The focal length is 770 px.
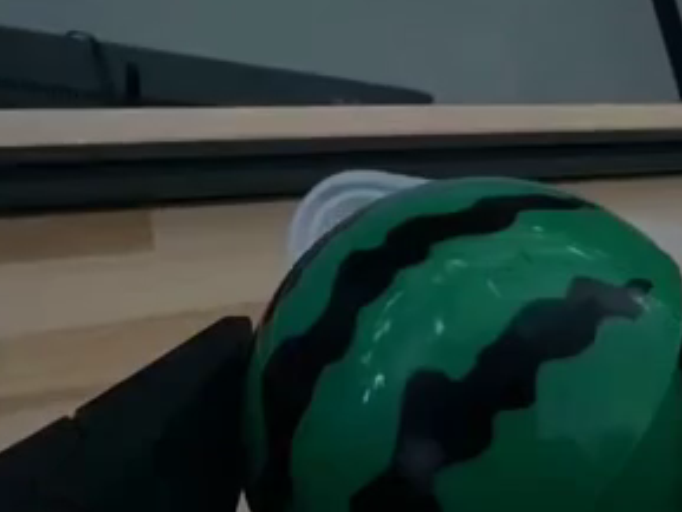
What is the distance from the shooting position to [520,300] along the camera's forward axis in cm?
7.5

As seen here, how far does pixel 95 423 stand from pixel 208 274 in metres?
0.221

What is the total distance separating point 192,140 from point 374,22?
1168 millimetres

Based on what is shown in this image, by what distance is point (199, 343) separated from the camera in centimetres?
9.7

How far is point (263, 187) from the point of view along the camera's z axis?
0.302 meters

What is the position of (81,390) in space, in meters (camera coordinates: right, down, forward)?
(-0.089, 0.046, 0.271)

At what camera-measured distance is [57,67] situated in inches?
25.39

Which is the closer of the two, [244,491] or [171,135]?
[244,491]

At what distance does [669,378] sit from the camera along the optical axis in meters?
0.077

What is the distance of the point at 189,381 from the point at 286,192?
227 millimetres

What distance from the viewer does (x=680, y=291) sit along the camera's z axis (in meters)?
0.083

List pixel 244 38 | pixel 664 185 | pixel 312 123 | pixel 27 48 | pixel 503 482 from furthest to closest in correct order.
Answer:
pixel 244 38 → pixel 27 48 → pixel 664 185 → pixel 312 123 → pixel 503 482

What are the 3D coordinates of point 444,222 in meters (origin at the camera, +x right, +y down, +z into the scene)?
(0.011, -0.004, 0.083)

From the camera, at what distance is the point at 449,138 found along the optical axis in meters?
0.328

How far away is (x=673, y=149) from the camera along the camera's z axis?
0.374 m

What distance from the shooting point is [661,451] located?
76 millimetres

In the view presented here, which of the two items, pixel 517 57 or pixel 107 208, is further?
pixel 517 57

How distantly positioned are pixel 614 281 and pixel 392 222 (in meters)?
0.025

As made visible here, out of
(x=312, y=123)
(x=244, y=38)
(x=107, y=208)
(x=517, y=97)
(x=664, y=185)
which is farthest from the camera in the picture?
(x=517, y=97)

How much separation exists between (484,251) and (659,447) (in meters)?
0.027

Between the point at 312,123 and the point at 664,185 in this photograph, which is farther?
the point at 664,185

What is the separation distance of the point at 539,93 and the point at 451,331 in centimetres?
148.8

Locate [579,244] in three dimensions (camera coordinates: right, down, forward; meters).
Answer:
(0.025, -0.001, 0.080)
